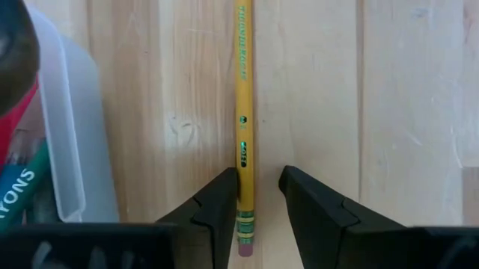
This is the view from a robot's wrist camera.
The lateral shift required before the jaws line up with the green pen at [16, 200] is 0.093 m to the left.
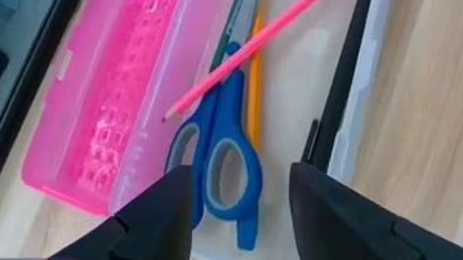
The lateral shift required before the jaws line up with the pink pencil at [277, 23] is 0.033 m to the right.
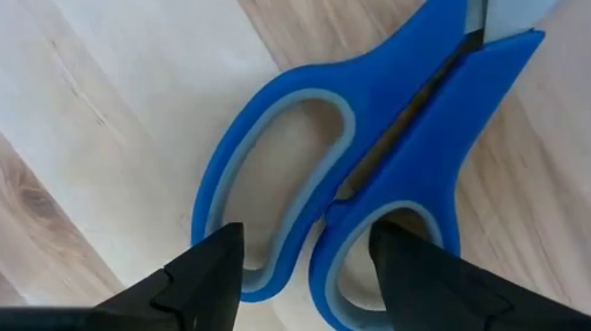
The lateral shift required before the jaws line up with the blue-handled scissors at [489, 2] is 0.035 m to the right.
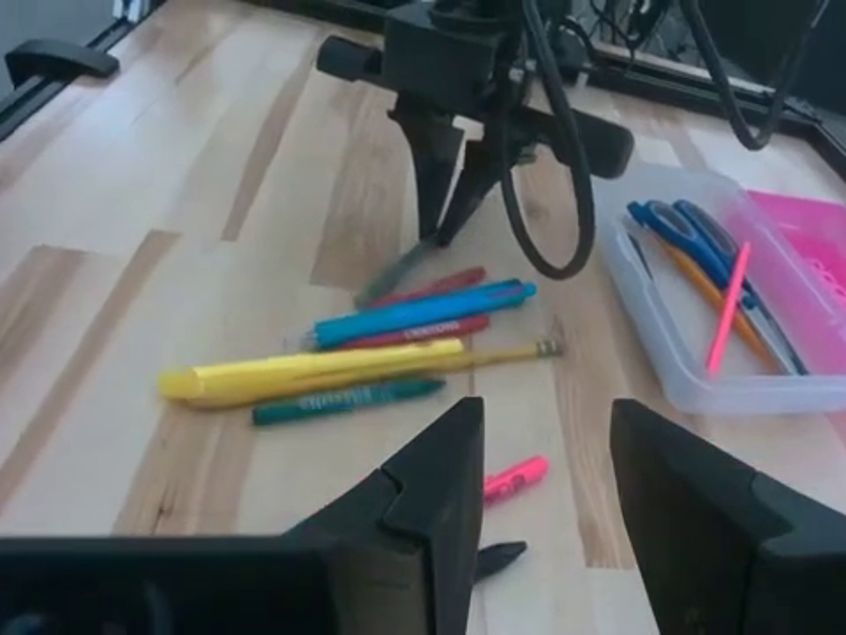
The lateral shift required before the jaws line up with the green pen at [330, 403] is 0.084 m to the left.
